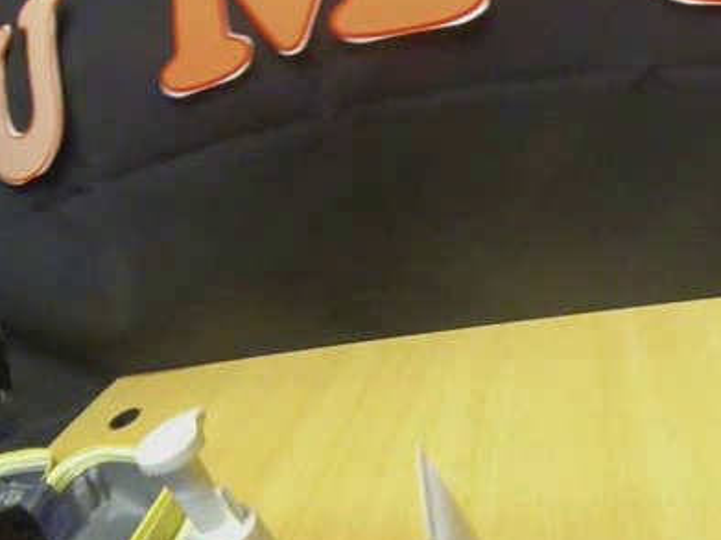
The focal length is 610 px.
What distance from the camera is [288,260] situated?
697 millimetres

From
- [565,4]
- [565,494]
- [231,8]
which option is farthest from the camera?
[231,8]

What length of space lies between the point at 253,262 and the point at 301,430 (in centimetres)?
23.4

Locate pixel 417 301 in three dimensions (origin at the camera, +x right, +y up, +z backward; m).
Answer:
(0.067, -0.041, -0.686)

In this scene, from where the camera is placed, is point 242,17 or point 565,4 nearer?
point 565,4

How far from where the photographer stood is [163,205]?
699 mm

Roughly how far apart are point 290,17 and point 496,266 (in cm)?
38.7

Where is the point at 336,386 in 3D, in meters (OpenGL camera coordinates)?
(-0.031, -0.141, -0.652)

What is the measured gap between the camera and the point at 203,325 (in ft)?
2.559

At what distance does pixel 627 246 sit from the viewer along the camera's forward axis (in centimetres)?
58.6

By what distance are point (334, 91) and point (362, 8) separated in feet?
0.323

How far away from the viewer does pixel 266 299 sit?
2.396 feet

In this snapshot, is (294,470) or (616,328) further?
(616,328)

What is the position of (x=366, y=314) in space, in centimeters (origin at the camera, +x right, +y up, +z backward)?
(0.7, -5.8, -70.9)

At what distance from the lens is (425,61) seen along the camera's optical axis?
0.553 metres

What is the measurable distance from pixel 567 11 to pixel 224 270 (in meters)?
0.494

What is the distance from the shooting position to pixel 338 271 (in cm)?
68.9

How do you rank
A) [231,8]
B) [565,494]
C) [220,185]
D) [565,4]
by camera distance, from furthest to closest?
[220,185]
[231,8]
[565,4]
[565,494]

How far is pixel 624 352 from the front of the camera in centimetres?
52.9

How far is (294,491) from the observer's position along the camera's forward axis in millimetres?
488

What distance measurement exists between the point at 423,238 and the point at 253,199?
0.204 m

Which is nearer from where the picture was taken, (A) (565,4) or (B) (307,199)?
(A) (565,4)

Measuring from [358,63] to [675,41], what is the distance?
30.8cm
